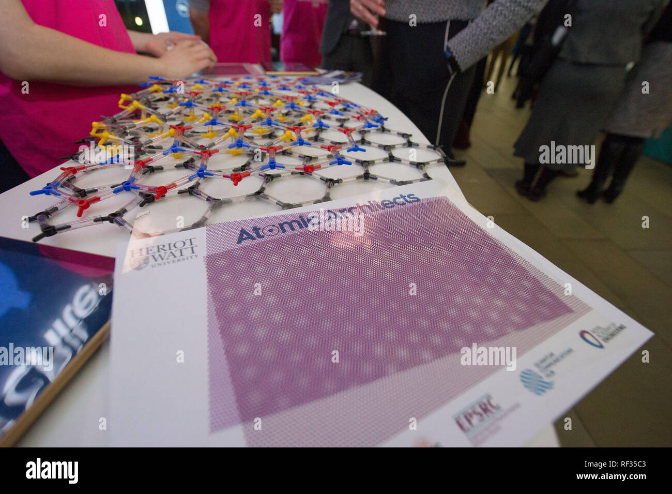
Seen from the camera, the dark trousers at 423,78 lies at a depth of 200.6 centimetres.
The segment joining the dark trousers at 423,78 and the spot at pixel 623,36 has a length of 185.8 centimetres.
From where the picture was taken, the spot at pixel 216,277 is about 91.3 centimetres away.
Comparing the spot at pixel 623,36 with the spot at pixel 542,400, the nearer to the camera is the spot at pixel 542,400.
The camera is separated from the spot at pixel 596,375 by 78.6 centimetres.
Measured point to point, the spot at pixel 216,277 and the spot at pixel 542,400 are 74.1 centimetres apart.
